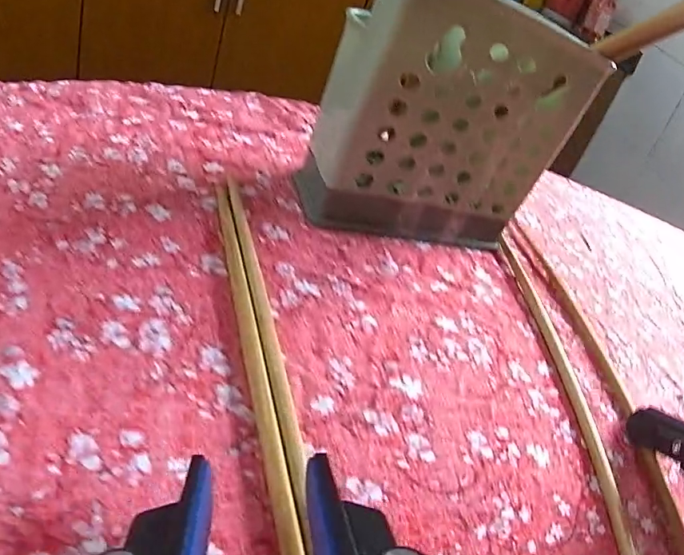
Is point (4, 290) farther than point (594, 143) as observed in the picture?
No

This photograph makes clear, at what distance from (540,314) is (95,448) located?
0.759 ft

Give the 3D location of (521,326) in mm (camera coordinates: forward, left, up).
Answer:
(254, -98, -23)

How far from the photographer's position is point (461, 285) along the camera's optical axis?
0.258 m

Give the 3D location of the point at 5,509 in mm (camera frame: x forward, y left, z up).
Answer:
(102, 93, -63)

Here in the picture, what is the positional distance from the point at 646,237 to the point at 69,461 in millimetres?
587

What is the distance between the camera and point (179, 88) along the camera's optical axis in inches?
12.96

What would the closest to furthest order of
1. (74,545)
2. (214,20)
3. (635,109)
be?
1. (74,545)
2. (214,20)
3. (635,109)

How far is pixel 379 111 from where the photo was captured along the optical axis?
214 mm

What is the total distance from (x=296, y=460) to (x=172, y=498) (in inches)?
1.61

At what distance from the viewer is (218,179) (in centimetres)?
25.6

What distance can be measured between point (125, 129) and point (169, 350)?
0.169 m

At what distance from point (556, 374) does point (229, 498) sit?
0.179 m

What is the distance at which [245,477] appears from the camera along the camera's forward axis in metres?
0.140

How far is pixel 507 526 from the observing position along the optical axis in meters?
0.159

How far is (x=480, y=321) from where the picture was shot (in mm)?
241

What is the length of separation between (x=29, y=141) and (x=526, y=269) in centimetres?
30.9

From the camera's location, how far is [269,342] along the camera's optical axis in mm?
177

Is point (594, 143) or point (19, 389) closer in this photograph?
point (19, 389)

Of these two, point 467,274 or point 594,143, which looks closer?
point 467,274

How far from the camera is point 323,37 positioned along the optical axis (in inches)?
50.54

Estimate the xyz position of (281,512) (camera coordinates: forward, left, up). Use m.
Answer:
(0.133, 0.017, -0.069)

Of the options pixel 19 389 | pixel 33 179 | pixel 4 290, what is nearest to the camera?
pixel 19 389
